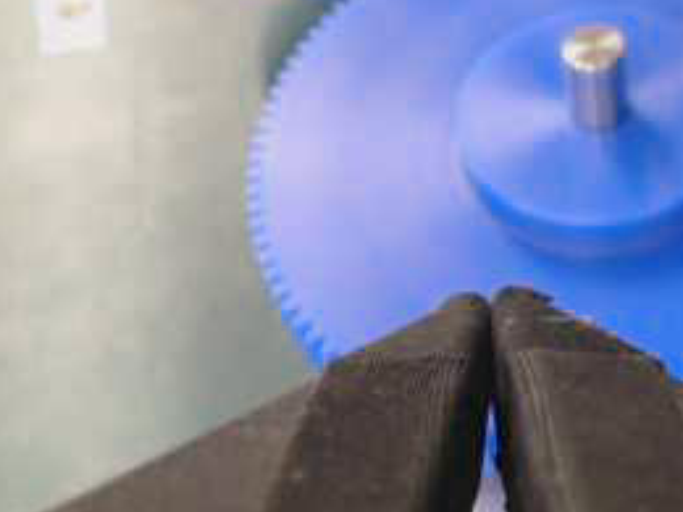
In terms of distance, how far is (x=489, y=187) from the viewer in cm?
33.4

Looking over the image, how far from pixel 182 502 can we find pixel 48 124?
36.7cm

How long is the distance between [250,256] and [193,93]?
2.30 inches

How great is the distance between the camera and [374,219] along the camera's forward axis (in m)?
0.347

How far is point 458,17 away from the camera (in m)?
0.374

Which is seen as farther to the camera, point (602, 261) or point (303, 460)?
point (602, 261)

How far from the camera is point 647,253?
1.079 feet

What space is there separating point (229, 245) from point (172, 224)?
1.7 cm

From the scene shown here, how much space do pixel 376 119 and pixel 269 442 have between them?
0.839 ft

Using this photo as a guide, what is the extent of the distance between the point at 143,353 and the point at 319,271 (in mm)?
76

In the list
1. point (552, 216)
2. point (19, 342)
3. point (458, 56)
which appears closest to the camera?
point (552, 216)

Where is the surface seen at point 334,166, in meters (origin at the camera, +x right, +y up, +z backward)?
(-0.001, 0.018, -0.356)

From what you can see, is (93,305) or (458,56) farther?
(93,305)

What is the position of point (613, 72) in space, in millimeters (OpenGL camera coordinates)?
(52, 35, -324)

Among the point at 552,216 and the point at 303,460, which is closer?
the point at 303,460

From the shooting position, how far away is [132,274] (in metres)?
0.418

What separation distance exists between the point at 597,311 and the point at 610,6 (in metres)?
0.072

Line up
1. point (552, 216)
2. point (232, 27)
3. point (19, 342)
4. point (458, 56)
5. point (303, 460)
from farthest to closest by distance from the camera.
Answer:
1. point (232, 27)
2. point (19, 342)
3. point (458, 56)
4. point (552, 216)
5. point (303, 460)

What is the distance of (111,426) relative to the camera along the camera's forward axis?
39.2cm

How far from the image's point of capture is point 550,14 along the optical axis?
369 millimetres

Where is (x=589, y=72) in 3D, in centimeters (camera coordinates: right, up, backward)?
(4.7, 3.5, -32.3)

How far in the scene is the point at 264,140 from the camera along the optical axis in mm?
365

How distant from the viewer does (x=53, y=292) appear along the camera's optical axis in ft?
1.377
